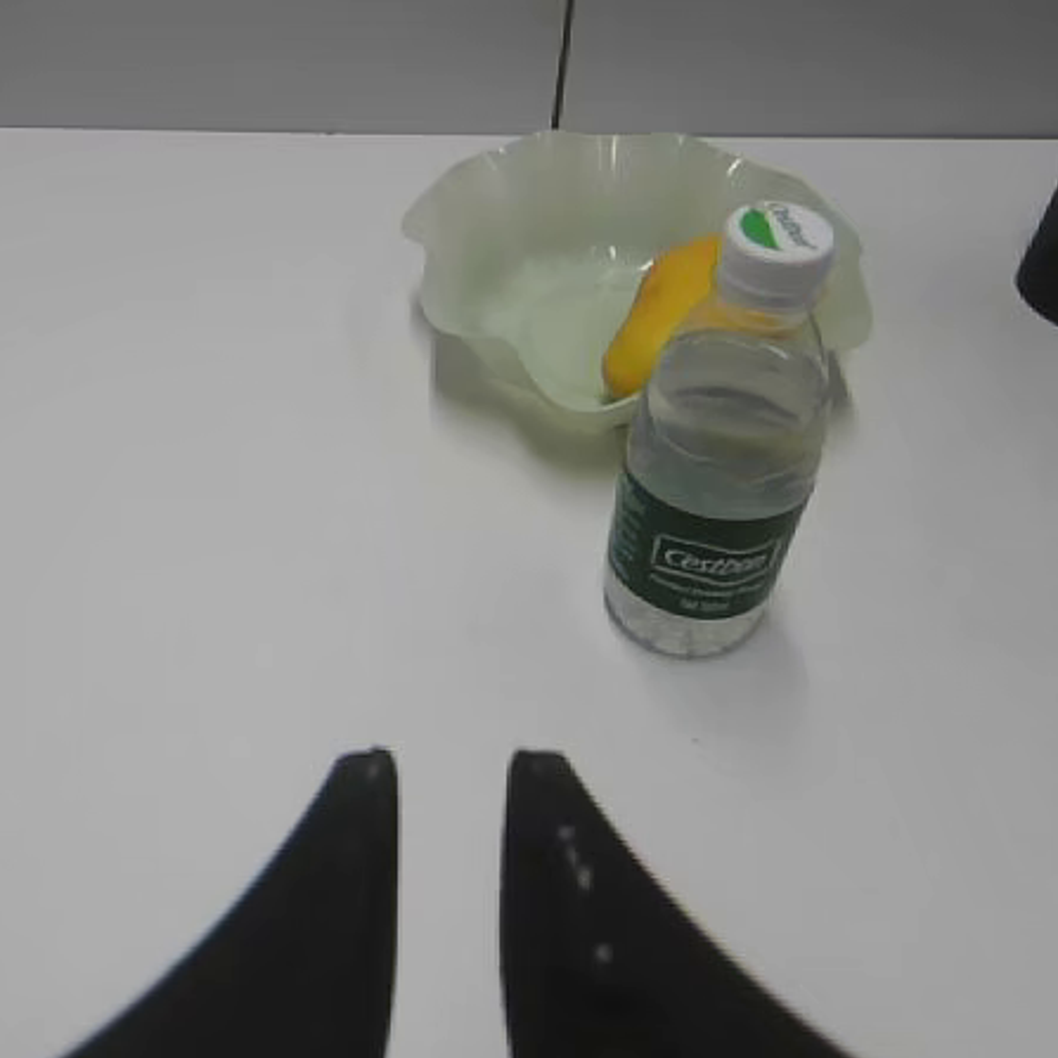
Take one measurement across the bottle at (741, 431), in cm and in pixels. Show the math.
Physical span ≈ 5.8 cm
Endpoints: (637, 406), (819, 451)
Span in pixels = √((819 − 637)² + (451 − 406)²) = 187 px
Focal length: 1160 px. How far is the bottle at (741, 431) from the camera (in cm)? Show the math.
Distance from the camera = focal length × physical span ÷ span in pixels = 1160 × 5.8 ÷ 187 = 36.0 cm
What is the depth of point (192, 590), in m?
0.450
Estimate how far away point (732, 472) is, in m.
0.367
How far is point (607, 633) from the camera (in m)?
0.443
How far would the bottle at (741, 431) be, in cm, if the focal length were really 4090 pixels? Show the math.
Distance from the camera = focal length × physical span ÷ span in pixels = 4090 × 5.8 ÷ 187 = 126.9 cm
